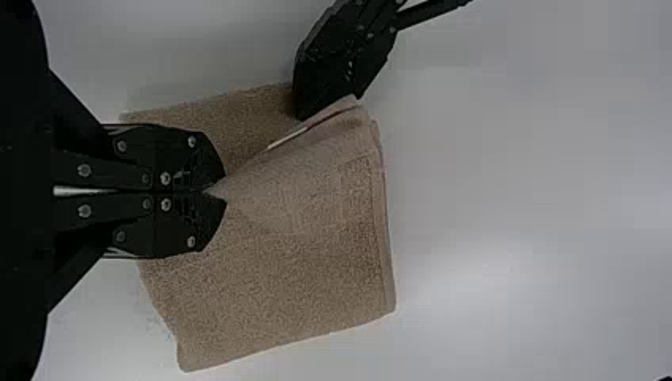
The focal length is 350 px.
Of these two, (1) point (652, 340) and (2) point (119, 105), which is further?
(1) point (652, 340)

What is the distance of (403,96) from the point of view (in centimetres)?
30.0

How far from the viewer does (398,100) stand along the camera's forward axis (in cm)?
30.0

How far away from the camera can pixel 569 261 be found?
396mm

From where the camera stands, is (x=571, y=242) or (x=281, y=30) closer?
(x=281, y=30)

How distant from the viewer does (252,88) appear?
10.57 inches

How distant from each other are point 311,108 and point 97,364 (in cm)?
27.8

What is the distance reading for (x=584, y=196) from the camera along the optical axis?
0.379 metres

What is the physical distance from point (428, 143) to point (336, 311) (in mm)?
170

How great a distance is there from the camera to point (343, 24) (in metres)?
0.228

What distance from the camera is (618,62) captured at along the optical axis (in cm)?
34.9

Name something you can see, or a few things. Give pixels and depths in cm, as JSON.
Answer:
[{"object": "towel", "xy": [294, 270], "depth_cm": 27.0}]

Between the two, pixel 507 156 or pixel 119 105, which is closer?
pixel 119 105

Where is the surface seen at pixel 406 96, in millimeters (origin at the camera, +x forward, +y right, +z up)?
(301, 57, 81)

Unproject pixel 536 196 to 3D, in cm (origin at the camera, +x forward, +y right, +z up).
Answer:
(36.2, 20.6, -0.7)

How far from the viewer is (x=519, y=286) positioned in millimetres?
385

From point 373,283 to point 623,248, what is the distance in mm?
343

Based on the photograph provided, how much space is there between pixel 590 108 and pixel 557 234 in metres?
0.137
